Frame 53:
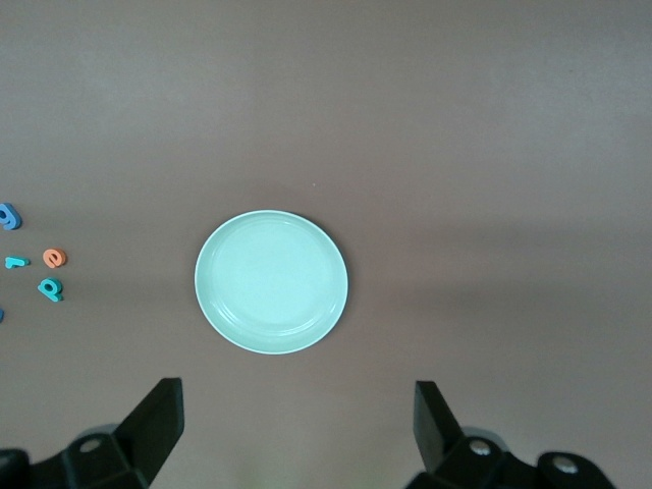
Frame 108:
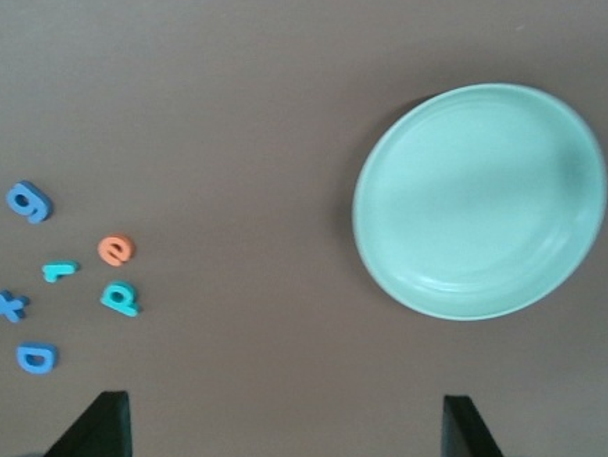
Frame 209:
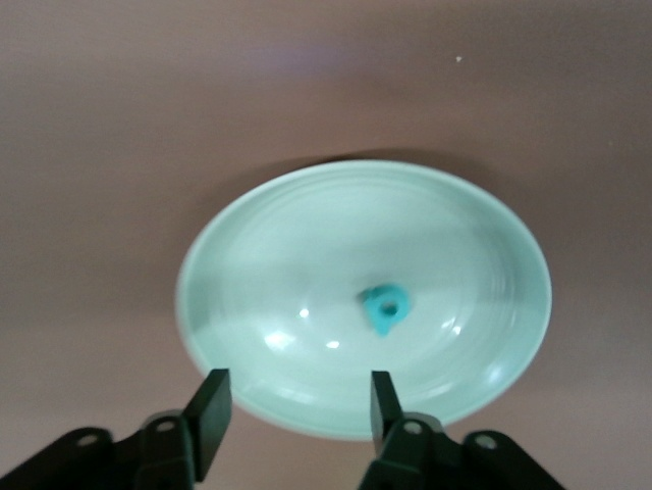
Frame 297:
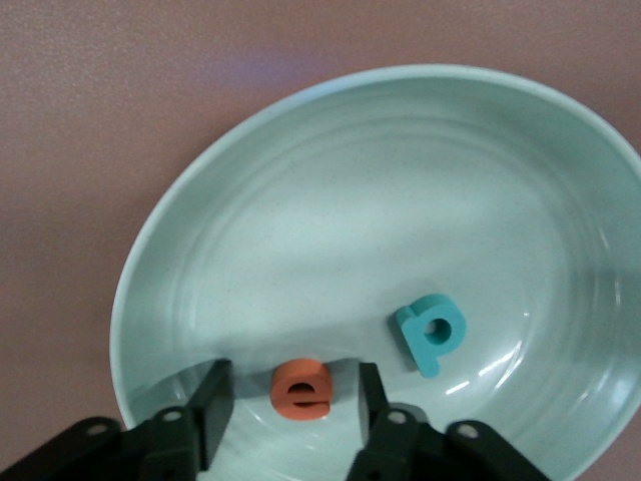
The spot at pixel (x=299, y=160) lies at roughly 5.1in from the camera.
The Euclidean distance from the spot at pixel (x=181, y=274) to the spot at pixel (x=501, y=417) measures 5.9in.
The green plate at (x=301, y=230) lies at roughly 5.4in from the camera.
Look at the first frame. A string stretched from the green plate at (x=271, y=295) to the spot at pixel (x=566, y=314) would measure 16.0in.
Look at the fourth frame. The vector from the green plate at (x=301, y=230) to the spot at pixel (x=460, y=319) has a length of 2.7in.
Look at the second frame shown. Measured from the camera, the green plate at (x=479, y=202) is 17.1in away.
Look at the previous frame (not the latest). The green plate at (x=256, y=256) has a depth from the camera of 8.6in.
